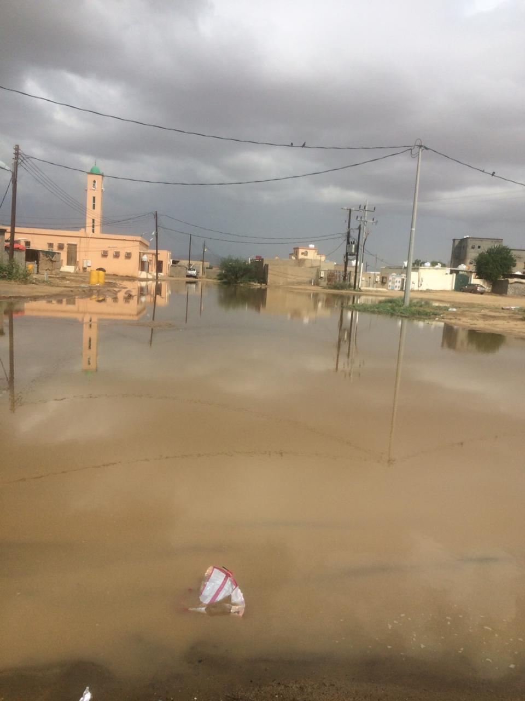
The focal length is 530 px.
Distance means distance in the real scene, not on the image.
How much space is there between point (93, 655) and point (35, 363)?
795cm

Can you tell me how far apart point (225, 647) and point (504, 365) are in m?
12.2

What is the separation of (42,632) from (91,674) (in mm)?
437

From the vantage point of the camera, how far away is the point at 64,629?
10.1 feet

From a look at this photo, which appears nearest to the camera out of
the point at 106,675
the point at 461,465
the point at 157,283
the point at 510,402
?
the point at 106,675

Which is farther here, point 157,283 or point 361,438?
point 157,283

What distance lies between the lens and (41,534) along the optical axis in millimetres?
4020

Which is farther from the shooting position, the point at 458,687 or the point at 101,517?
the point at 101,517

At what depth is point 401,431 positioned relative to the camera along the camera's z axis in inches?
287

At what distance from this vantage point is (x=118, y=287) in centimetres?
4022

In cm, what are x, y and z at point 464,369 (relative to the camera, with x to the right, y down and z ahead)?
(471, 44, 1250)

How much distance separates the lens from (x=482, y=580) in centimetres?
383

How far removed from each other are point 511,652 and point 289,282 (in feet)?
247

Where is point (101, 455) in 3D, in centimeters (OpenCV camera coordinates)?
(-170, 111, 564)

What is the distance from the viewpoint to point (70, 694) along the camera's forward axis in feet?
8.76

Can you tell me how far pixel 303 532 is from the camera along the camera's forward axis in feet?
14.3

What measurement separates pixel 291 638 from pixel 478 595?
1.40 metres

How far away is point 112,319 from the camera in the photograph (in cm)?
1834

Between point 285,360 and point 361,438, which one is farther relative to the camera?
point 285,360

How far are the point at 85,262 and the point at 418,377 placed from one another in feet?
178

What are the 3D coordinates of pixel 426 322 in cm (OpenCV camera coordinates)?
(793, -133, 2580)

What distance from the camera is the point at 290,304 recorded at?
116ft

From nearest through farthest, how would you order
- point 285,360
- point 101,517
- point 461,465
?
point 101,517 → point 461,465 → point 285,360
